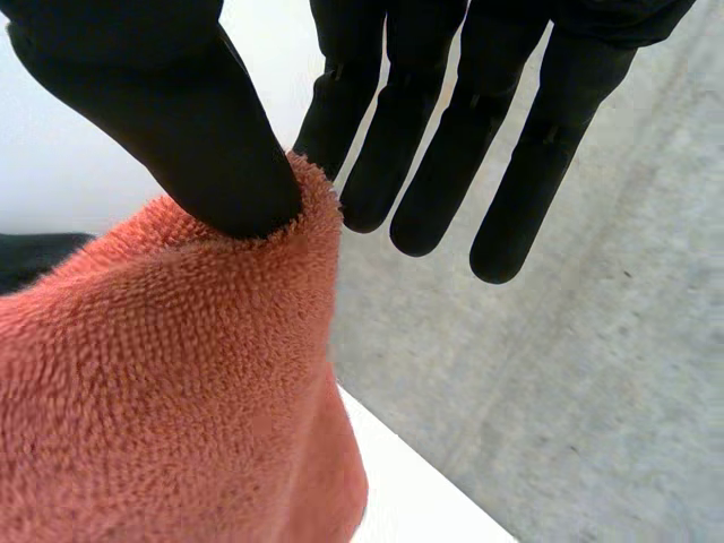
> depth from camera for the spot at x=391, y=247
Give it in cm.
Roughly 84.7 cm.
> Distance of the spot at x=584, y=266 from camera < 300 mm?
No
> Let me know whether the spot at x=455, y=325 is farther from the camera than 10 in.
Yes
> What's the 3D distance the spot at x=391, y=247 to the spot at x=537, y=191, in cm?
73.0 cm or so.
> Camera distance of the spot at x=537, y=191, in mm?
Approximately 117 mm.
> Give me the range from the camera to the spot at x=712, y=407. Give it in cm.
About 56.5 cm from the camera.
